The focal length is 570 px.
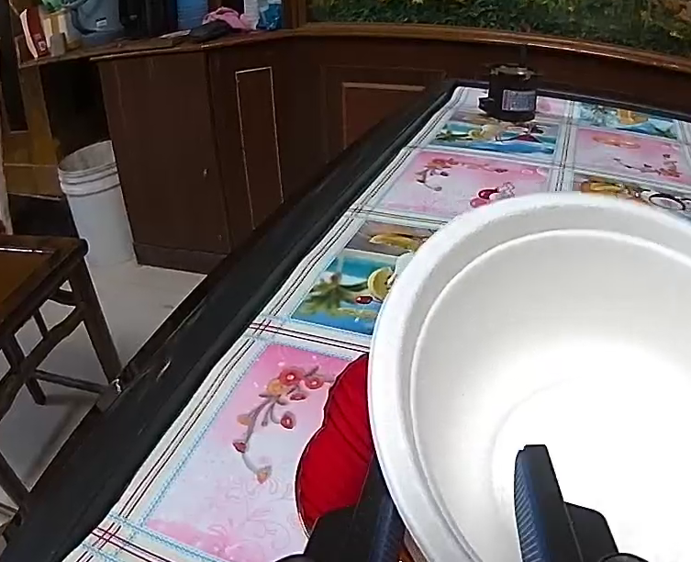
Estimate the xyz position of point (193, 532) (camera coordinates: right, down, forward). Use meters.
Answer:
(-0.065, 0.098, 0.207)

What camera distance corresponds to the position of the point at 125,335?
1557 mm

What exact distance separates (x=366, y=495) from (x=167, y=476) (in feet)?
0.535

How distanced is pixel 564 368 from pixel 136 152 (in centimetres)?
170.5

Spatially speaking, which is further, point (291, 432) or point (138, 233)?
point (138, 233)

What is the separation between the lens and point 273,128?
5.180 feet

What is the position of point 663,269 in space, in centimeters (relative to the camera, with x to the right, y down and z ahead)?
(10.4, -0.5, 16.5)

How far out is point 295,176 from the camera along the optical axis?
1.679 m

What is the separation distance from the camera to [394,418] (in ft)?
0.357

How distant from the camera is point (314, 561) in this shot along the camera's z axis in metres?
0.081

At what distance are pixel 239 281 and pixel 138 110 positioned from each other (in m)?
1.419

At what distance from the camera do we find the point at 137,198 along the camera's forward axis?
174.0 centimetres

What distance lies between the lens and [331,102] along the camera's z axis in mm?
1518

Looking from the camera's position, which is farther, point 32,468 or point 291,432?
point 32,468

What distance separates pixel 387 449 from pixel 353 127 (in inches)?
58.98

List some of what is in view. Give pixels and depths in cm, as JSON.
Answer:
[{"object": "white bucket", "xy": [95, 199], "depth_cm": 179.5}, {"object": "red plate", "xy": [339, 438], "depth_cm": 19.1}, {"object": "white foam bowl", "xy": [625, 376], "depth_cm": 16.3}]

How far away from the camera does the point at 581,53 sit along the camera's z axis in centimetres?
120.0

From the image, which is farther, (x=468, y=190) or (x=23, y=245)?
(x=23, y=245)
